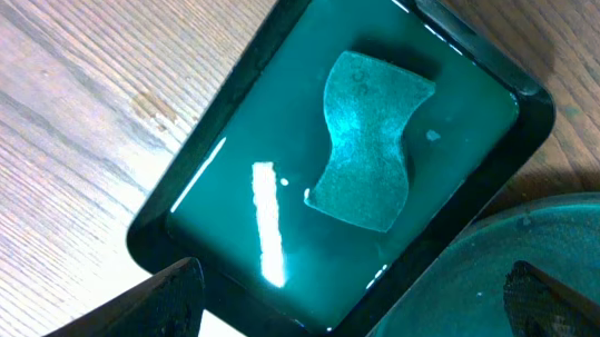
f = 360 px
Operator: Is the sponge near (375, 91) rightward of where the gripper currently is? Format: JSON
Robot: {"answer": true}
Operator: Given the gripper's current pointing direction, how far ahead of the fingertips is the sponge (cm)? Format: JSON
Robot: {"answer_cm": 16.3}
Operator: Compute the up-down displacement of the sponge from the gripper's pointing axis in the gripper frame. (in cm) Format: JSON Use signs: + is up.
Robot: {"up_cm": 0.2}
